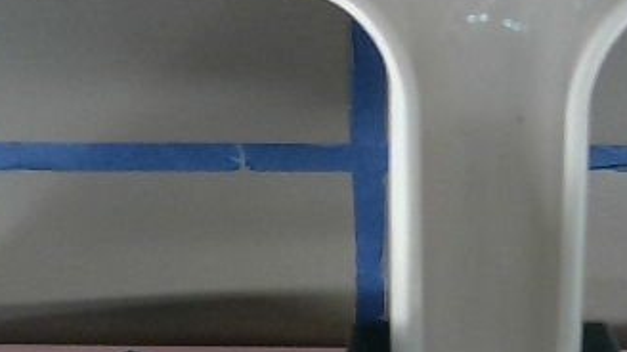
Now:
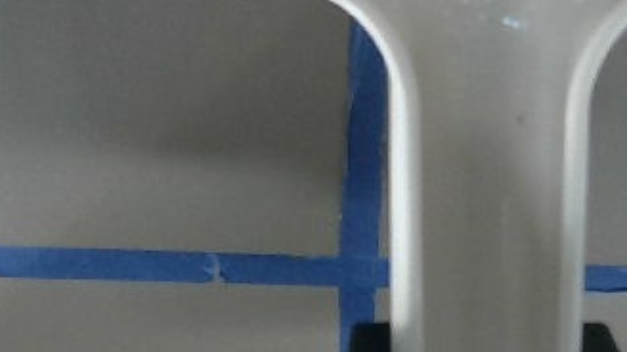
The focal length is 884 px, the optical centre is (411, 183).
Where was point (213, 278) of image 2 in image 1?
[239, 167]
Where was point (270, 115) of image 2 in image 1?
[283, 17]
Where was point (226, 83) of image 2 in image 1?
out of view
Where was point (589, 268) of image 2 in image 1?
hidden
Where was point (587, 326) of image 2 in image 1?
on the gripper
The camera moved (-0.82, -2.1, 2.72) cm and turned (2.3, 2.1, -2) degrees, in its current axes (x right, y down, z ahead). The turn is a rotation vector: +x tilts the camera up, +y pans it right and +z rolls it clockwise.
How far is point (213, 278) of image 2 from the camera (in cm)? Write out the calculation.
In image 1: (239, 167)
Lens distortion: small
Corrected for the turn = (239, 167) rotated by (-2.3, -2.1, 2) degrees = (205, 196)
Disparity in y = 196 − 278 = -82 px
Pixels from centre = 196 − 183 = 13 px
Depth = (focal length × move down − pixels from centre × move ahead) / disparity = (884 × (-2.1) − 13 × 2.72) / (-82) = (-1856.4 − 35.36) / (-82) = -1891.76 / (-82) = 23.1 cm
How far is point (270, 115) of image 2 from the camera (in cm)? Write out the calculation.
In image 1: (283, 17)
Lens distortion: small
Corrected for the turn = (283, 17) rotated by (-2.3, -2.1, 2) degrees = (256, 48)
Disparity in y = 48 − 115 = -67 px
Pixels from centre = 48 − 183 = -135 px
Depth = (focal length × move down − pixels from centre × move ahead) / disparity = (884 × (-2.1) − (-135) × 2.72) / (-67) = (-1856.4 − (-367.2)) / (-67) = -1489.2 / (-67) = 22.2 cm
